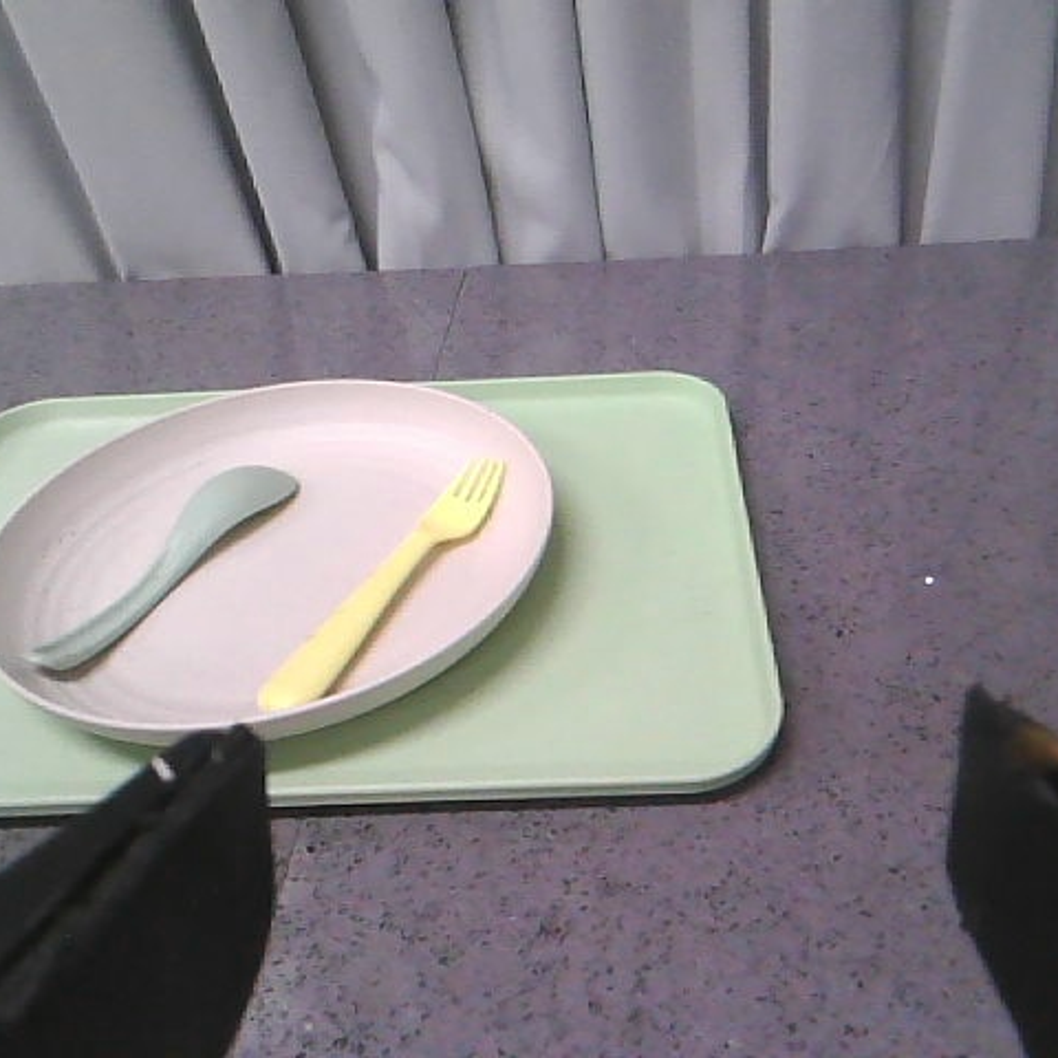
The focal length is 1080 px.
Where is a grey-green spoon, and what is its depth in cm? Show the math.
Location: (239, 494)
Edges: (37, 665), (272, 468)
Size in the image = √((272 − 37)² + (665 − 468)²) = 307 px
Physical size ≈ 13.1 cm
Depth = focal length × physical size / size in the image = 1080 × 13.1 / 307 = 46.1 cm
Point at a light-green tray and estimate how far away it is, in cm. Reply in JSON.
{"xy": [624, 682], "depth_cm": 39.1}
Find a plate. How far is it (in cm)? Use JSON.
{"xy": [375, 450], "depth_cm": 52.0}
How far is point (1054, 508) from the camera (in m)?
0.465
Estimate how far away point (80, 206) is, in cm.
70.6
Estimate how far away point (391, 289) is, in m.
0.694
